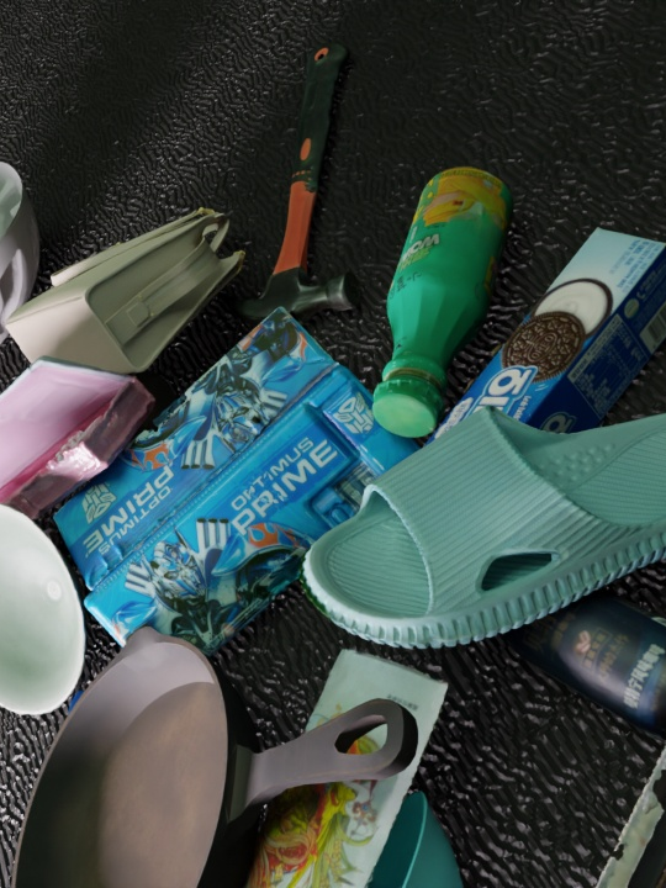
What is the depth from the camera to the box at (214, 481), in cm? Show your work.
Opposite edges: (96, 622), (357, 379)
Physical size across the view ≈ 24.9 cm
Size in pixels = √((357 - 96)² + (622 - 379)²) = 357 px
Focal length ≈ 1130 px
Depth = focal length · physical size / size in pixels = 1130 · 24.9 / 357 = 78.8 cm
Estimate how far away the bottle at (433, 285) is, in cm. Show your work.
Opposite edges: (479, 169), (394, 434)
Physical size across the view ≈ 19.0 cm
Size in pixels = √((479 - 394)² + (434 - 169)²) = 278 px
Depth = focal length · physical size / size in pixels = 1130 · 19.0 / 278 = 77.2 cm
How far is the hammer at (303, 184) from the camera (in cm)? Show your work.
Opposite edges: (324, 46), (332, 310)
Physical size across the view ≈ 23.2 cm
Size in pixels = √((332 - 324)² + (310 - 46)²) = 264 px
Depth = focal length · physical size / size in pixels = 1130 · 23.2 / 264 = 99.3 cm
